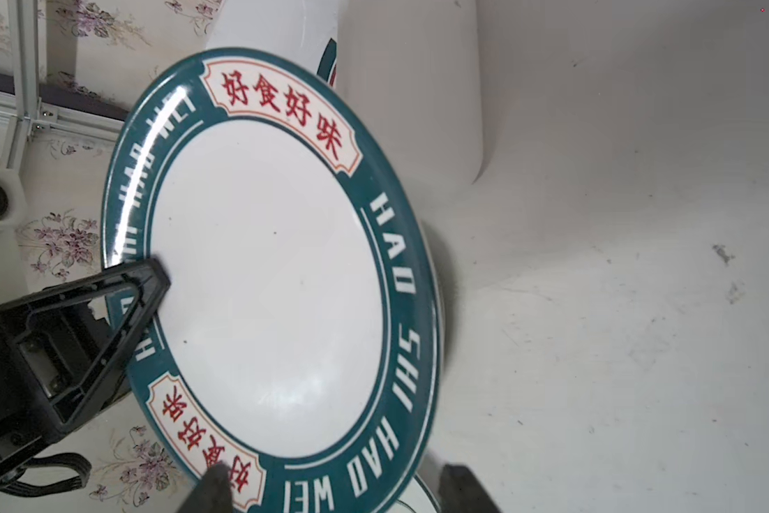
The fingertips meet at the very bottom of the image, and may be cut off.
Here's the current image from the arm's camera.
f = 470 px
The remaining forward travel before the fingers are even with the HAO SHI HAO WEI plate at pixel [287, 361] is 9.2 cm.
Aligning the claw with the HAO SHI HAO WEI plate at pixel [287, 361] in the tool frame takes 1.8 cm to the left and 5.2 cm down.
